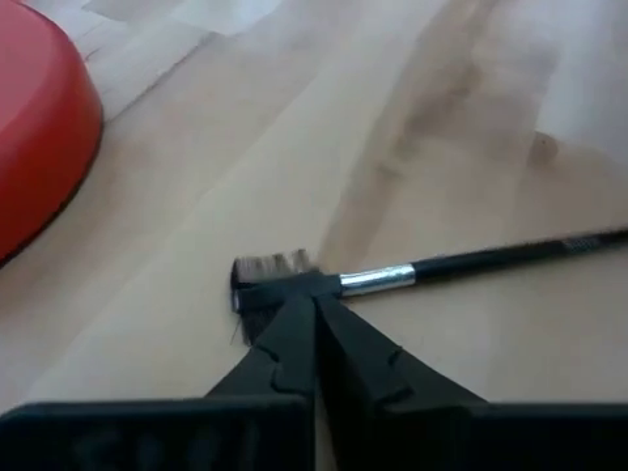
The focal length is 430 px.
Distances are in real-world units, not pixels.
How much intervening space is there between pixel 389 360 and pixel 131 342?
0.224 ft

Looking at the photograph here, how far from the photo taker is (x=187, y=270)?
0.119 m

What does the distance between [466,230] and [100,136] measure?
0.130m

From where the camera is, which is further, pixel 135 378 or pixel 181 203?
pixel 181 203

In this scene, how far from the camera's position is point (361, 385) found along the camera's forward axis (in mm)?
68

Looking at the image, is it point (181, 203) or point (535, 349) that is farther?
point (181, 203)

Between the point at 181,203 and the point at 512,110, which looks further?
the point at 512,110

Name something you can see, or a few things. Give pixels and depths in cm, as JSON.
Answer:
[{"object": "ferrule", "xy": [378, 279], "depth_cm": 11.8}, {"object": "thin brush", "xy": [474, 259], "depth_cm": 12.4}]

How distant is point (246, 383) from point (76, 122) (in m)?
0.113

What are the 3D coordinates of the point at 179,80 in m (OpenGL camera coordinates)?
(-0.056, 0.064, -0.172)

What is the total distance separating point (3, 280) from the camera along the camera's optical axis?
0.113 m

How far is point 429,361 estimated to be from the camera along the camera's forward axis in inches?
4.25

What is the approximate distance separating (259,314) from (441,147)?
92mm

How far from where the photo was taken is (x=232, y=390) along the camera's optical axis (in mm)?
61

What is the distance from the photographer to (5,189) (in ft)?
0.359

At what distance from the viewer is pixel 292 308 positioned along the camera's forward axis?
3.73 inches

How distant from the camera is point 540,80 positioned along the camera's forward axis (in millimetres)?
184

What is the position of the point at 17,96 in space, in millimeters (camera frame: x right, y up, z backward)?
(-88, 41, -118)
